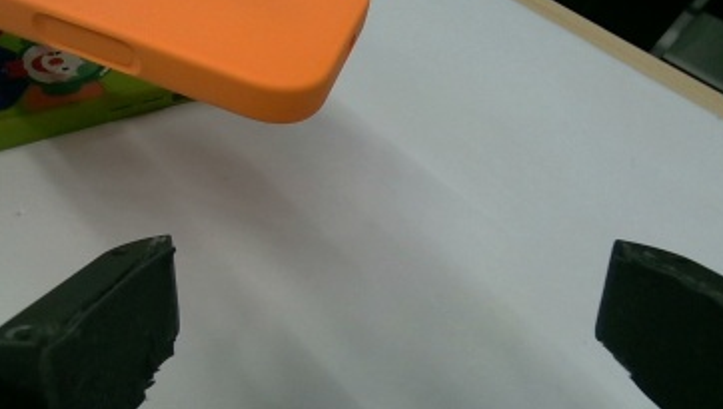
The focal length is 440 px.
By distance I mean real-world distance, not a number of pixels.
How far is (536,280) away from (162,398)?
15.3 cm

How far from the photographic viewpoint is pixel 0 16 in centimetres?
9.7

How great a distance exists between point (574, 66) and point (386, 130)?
17.1cm

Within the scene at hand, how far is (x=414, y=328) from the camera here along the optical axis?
0.540 feet

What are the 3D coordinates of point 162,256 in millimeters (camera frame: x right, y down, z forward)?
(-36, 9, 76)

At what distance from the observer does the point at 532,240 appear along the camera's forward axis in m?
0.205

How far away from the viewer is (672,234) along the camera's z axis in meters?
0.227

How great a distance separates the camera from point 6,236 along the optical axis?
15.2 cm

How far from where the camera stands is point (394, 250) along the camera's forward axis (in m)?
0.185

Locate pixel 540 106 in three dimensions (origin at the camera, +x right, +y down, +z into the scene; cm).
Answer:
(11.1, -6.1, 27.5)

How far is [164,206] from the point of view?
0.174 meters

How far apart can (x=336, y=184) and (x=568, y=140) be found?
5.79 inches

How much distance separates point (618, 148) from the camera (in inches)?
10.41

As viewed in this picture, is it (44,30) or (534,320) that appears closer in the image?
(44,30)

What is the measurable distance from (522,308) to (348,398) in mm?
83

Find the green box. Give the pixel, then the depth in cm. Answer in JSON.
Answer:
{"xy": [38, 108], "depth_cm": 17.6}

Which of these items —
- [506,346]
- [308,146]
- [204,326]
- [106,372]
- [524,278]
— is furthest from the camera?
[308,146]

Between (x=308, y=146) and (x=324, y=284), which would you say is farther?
(x=308, y=146)
